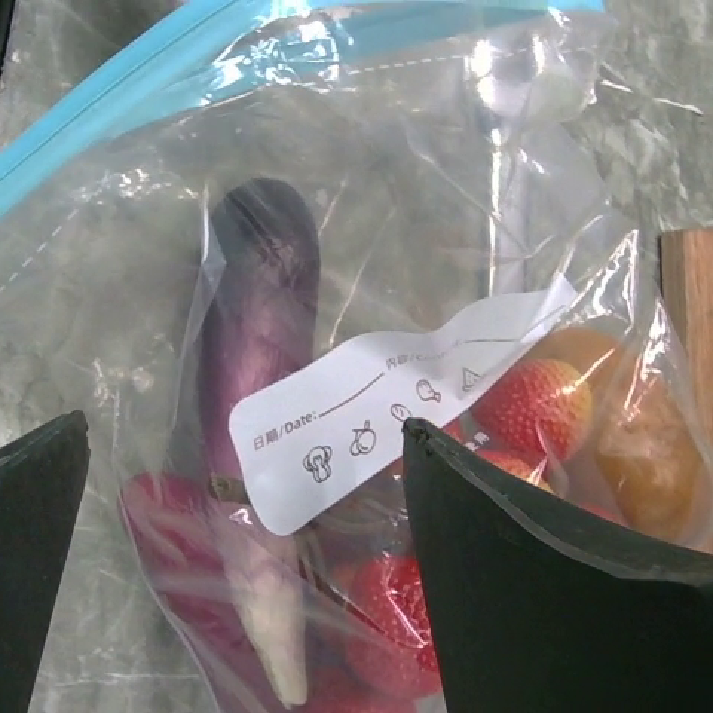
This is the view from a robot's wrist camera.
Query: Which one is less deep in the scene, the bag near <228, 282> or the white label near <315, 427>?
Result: The white label
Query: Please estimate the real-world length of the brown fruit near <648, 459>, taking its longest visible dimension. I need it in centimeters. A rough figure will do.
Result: Around 5 centimeters
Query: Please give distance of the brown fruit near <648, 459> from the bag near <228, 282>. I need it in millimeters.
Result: Around 152 millimeters
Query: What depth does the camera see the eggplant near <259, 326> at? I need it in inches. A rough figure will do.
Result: Around 8 inches
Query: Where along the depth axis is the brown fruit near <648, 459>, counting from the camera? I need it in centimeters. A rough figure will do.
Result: Around 21 centimeters
